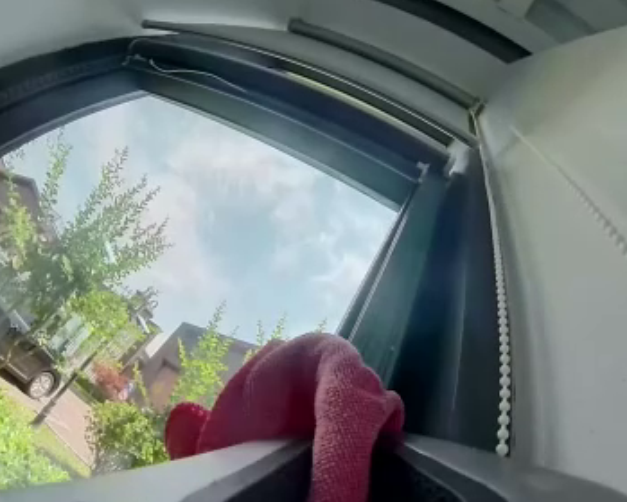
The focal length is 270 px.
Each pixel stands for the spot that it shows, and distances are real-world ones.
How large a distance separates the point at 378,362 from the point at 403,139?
342 millimetres

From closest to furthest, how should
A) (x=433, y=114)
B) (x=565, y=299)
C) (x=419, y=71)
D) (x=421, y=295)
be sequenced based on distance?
(x=565, y=299) < (x=421, y=295) < (x=433, y=114) < (x=419, y=71)

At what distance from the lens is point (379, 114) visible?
1.295 feet

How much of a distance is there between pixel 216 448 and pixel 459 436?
9.8 centimetres

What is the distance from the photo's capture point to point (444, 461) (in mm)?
59

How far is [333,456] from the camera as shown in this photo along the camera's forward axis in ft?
0.23

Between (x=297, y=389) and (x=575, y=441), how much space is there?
0.344 ft

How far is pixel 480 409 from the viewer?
86 millimetres

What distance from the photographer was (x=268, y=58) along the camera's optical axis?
441mm

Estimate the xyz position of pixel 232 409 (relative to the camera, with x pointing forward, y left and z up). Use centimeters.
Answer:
(9.8, 3.5, -6.3)

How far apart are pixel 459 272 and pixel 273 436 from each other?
0.15 meters

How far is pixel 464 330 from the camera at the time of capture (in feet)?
0.40

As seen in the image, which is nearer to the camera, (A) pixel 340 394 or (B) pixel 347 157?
(A) pixel 340 394

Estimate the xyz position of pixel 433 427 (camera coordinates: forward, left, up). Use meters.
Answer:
(0.092, -0.051, -0.074)

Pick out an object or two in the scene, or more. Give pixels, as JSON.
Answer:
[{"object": "beaded cord", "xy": [502, 335]}, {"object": "cloth", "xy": [313, 420]}]

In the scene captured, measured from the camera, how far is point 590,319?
72mm

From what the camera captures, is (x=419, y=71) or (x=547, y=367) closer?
(x=547, y=367)

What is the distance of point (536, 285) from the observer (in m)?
0.12
